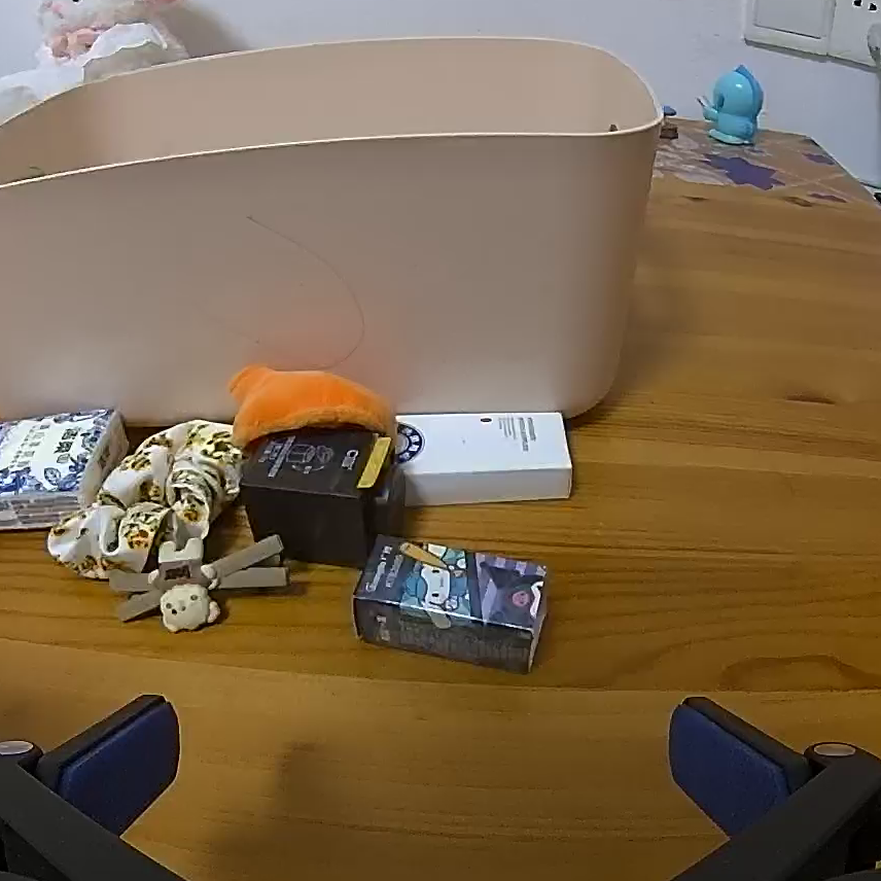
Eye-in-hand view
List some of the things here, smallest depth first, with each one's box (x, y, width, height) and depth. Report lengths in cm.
black box: [353, 536, 194, 137], 19.2 cm
black box: [241, 427, 162, 140], 21.2 cm
bear hair clip: [109, 535, 180, 97], 21.2 cm
orange plush item: [230, 365, 164, 83], 22.4 cm
white box: [395, 412, 177, 92], 24.4 cm
blue toy figurine: [701, 65, 63, 80], 52.1 cm

